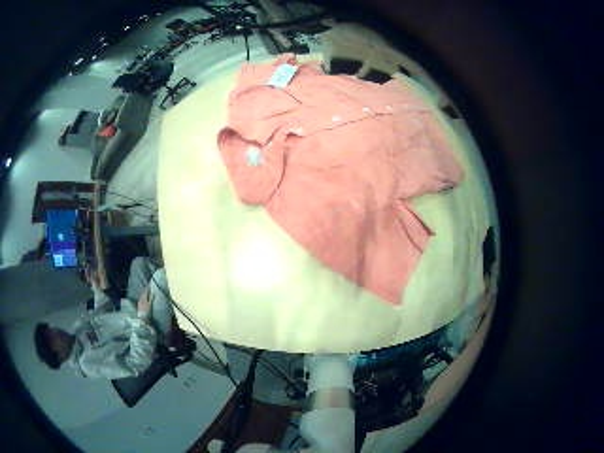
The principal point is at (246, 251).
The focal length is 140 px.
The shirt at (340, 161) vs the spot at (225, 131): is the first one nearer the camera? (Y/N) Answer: Y
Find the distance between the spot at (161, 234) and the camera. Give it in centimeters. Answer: around 37.5cm
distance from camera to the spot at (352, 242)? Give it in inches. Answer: around 7.6in
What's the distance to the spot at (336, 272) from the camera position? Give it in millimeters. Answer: around 209mm
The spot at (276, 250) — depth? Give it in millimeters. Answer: around 246mm
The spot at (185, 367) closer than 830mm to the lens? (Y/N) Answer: N
